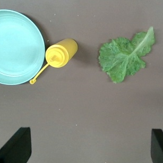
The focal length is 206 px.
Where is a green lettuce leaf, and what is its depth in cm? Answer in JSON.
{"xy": [126, 54], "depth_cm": 53.4}
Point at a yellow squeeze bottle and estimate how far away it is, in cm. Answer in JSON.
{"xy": [61, 52], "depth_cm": 40.4}
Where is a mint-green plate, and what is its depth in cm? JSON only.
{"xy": [7, 48], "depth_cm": 55.1}
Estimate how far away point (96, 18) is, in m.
0.536
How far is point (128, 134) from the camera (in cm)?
60.3
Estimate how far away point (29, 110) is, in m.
0.593
